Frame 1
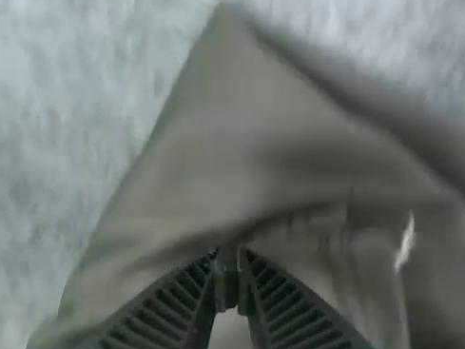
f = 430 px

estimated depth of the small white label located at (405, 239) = 5.6 inches.
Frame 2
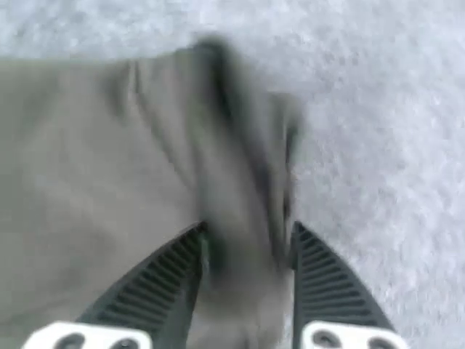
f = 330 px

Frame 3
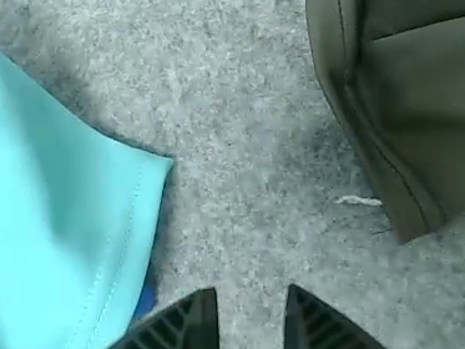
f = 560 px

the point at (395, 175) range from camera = 8.0 inches.
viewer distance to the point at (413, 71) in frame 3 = 7.9 inches.
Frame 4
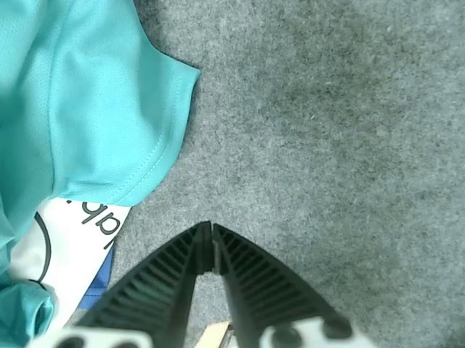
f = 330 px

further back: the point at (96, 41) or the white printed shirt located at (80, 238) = The white printed shirt located at (80, 238).
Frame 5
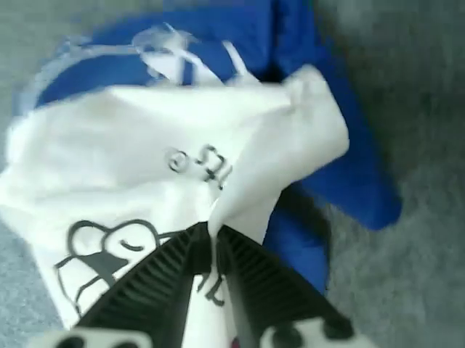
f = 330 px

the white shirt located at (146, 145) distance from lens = 6.4 inches.
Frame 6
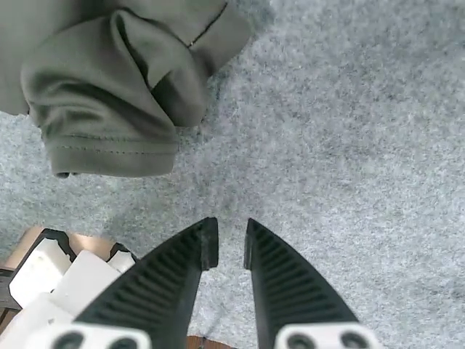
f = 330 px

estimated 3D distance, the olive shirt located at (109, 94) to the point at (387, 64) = 5.8 inches.
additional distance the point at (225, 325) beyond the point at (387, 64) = 3.7 inches.
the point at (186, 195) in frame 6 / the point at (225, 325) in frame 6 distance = 5.0 inches.
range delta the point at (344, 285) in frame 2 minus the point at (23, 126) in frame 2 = -1.3 inches.
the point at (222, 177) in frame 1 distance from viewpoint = 5.6 inches.
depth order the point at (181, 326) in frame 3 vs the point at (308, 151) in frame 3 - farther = The point at (308, 151) in frame 3.
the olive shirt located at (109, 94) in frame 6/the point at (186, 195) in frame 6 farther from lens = The point at (186, 195) in frame 6.
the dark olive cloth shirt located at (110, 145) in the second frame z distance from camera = 5.4 inches.
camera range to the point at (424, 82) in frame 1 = 6.0 inches.
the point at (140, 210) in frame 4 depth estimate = 9.2 inches.
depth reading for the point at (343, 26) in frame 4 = 8.3 inches.
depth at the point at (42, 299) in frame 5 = 11.8 inches.
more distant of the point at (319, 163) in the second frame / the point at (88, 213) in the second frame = The point at (319, 163) in the second frame.
